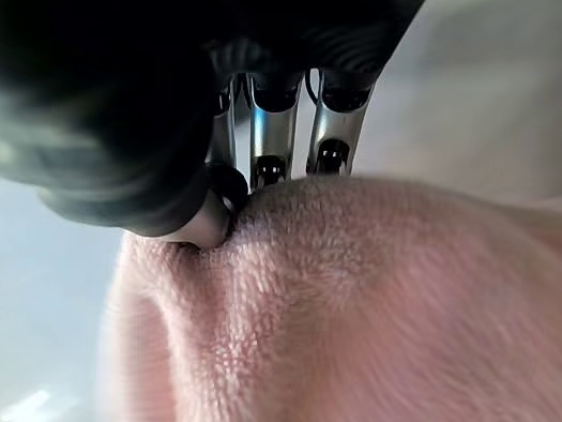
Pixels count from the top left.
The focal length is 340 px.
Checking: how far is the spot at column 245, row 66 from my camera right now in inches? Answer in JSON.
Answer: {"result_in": 3}
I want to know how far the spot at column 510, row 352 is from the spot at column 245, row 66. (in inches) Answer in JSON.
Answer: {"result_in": 5}
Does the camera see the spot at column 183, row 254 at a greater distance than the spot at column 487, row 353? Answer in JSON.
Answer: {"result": false}
